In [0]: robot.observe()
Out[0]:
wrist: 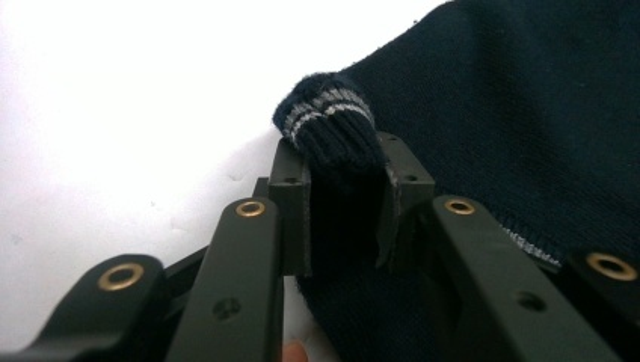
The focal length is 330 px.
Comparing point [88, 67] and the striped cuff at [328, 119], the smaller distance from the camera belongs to the striped cuff at [328, 119].
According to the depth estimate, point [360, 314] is 94mm from the camera.
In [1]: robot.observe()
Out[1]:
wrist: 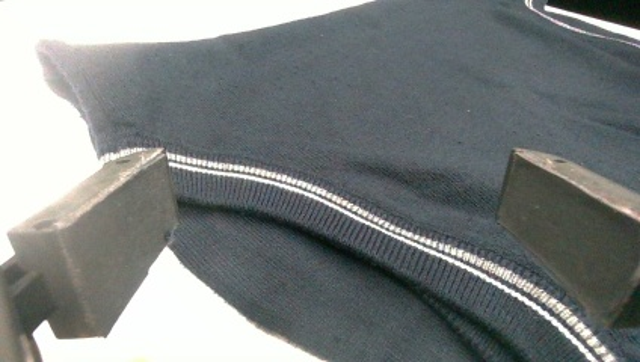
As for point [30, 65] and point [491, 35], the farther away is point [491, 35].
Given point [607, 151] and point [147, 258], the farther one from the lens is point [607, 151].
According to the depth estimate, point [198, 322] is 116mm from the camera.
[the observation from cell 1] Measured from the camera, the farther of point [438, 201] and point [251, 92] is point [251, 92].
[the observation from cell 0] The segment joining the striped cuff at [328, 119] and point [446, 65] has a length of 72mm.
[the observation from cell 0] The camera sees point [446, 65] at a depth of 138mm.
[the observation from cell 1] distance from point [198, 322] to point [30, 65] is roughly 226mm
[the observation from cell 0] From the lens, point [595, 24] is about 165mm away.
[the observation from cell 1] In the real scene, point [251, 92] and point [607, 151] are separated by 224mm, point to point.
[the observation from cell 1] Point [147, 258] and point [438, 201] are 136mm apart.
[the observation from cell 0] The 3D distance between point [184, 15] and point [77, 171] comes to 85mm.
